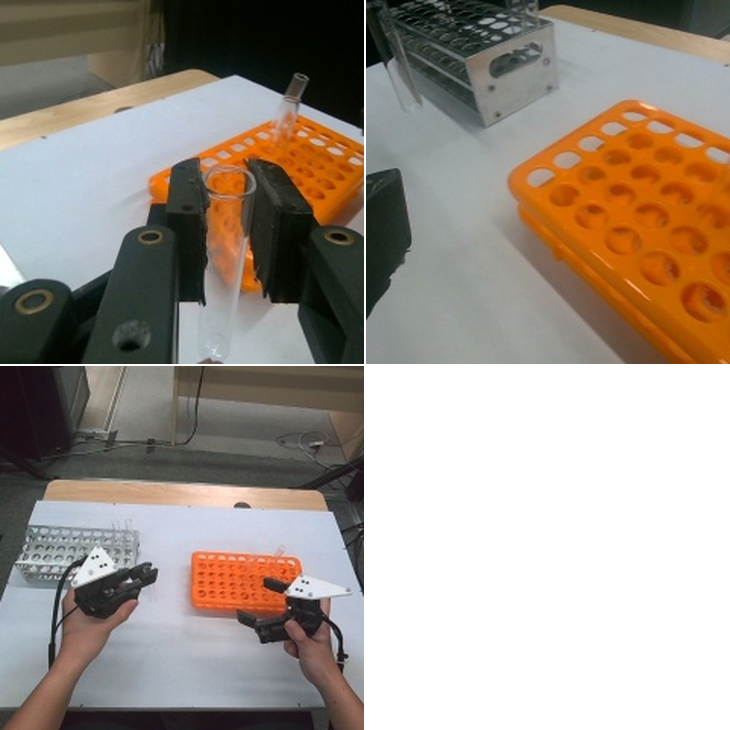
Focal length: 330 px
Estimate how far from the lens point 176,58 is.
about 1476 mm
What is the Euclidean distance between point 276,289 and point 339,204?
about 247 mm
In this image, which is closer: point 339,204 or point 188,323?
point 188,323
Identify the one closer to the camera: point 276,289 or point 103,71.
point 276,289
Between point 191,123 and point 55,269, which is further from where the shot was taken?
point 191,123
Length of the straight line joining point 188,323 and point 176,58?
about 1403 mm
